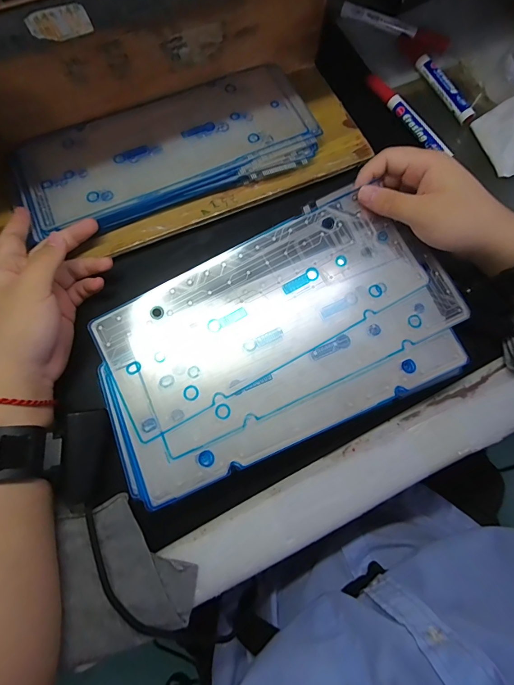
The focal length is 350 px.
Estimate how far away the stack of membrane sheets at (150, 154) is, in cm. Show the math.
Opposite edges: (21, 200), (309, 109)
Real size across the view ≈ 31.7 cm
Size in pixels = sqrt((309 - 21)^2 + (200 - 109)^2) = 302 px
Depth = focal length * real size / size in pixels = 350 * 31.7 / 302 = 36.7 cm
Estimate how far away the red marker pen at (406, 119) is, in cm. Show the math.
Opposite edges: (373, 74), (449, 156)
Real size across the view ≈ 12.9 cm
Size in pixels = sqrt((449 - 373)^2 + (156 - 74)^2) = 112 px
Depth = focal length * real size / size in pixels = 350 * 12.9 / 112 = 40.3 cm
